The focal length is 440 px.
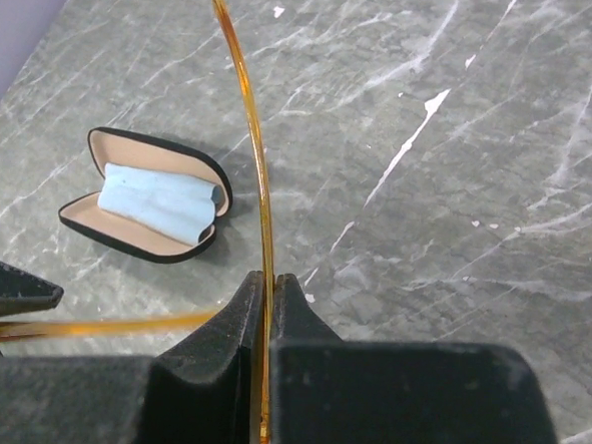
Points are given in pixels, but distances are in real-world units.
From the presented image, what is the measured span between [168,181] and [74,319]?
0.161 meters

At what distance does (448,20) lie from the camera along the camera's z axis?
0.320m

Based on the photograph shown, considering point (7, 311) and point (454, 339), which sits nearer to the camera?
point (7, 311)

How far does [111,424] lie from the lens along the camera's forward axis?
0.030 metres

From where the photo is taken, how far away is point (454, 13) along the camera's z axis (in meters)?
0.319

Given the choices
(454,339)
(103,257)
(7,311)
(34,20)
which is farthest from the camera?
(34,20)

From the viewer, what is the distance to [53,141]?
489 millimetres

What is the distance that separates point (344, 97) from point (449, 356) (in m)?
0.327

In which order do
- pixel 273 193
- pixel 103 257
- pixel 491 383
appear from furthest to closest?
pixel 103 257 → pixel 273 193 → pixel 491 383

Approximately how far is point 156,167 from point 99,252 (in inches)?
4.14

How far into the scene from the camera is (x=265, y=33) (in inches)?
15.47

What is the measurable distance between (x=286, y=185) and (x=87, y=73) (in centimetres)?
31.2

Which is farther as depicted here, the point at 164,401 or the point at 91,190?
the point at 91,190

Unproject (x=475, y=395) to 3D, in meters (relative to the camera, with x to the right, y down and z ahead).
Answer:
(0.013, 0.013, 0.031)

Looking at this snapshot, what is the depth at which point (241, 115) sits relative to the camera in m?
0.380

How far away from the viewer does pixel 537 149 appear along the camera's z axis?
271 mm

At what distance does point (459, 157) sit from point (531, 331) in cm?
11.7

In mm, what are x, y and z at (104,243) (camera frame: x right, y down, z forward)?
(-154, 17, 347)

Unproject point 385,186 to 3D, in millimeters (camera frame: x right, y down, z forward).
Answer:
(62, -25, 307)

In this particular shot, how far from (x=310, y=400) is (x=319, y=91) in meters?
0.343

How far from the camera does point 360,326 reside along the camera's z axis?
289 mm

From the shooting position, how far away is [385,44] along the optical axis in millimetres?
337

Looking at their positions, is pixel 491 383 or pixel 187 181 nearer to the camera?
pixel 491 383
